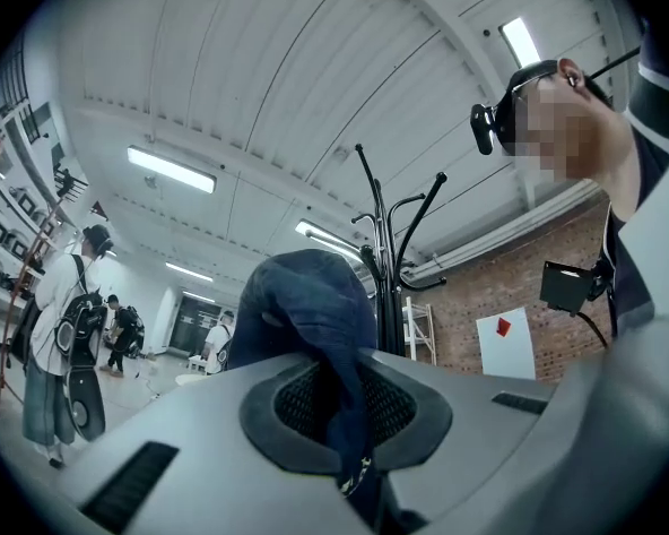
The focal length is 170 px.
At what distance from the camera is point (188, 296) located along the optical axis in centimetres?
462.2

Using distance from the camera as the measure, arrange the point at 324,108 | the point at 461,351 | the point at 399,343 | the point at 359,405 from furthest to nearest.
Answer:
the point at 461,351 > the point at 324,108 > the point at 399,343 > the point at 359,405

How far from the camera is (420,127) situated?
1.109m

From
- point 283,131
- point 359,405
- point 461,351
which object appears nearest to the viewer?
point 359,405

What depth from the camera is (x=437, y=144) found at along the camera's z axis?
3.957 feet

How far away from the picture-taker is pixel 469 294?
2013mm

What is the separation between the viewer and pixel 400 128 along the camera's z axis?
115.3 cm

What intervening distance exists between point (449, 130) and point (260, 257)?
10.748ft

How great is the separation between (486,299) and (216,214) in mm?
3948

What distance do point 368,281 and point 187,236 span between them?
11.292 ft

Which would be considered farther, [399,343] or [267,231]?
[267,231]

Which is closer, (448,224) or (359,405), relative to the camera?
(359,405)

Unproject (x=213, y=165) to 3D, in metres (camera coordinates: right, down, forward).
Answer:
(-1.340, -1.115, 1.479)

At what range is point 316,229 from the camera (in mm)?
1851

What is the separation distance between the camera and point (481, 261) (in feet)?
6.460

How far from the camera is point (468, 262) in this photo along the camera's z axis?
2139 millimetres

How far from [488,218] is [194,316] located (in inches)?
299.51

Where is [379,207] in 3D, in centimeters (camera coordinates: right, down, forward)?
(12.1, -16.3, 44.1)

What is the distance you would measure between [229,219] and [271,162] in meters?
1.237

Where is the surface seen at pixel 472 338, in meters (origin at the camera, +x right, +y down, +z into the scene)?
(1.823, 0.951, 1.792)

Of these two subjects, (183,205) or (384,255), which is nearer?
(384,255)

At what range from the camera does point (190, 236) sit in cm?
246.2

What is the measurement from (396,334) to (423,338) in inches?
89.75
